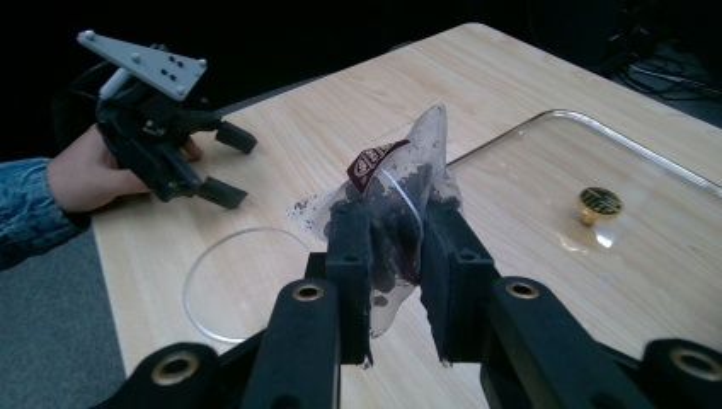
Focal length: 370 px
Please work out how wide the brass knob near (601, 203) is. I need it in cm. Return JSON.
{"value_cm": 3.4}
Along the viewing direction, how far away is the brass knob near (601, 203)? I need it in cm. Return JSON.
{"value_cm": 30.3}
